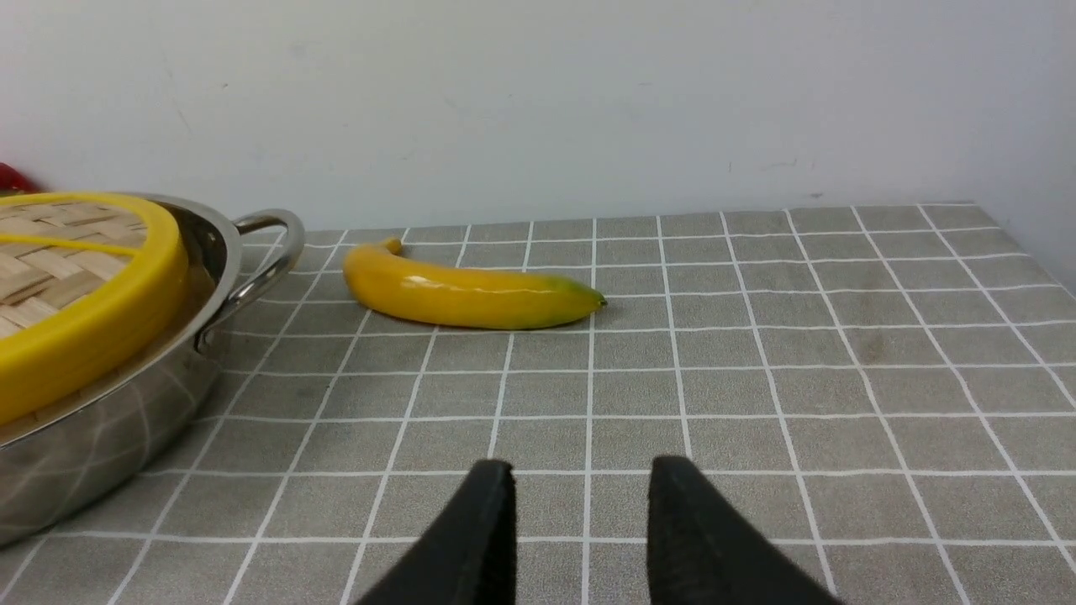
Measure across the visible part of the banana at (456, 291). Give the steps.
True size ≈ 16.0 cm
Endpoints: (343, 265), (578, 320)
Size in the image = √((578 − 343)² + (320 − 265)²) = 241 px
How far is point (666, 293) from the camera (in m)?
0.492
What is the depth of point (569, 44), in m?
0.518
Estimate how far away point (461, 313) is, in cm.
45.6
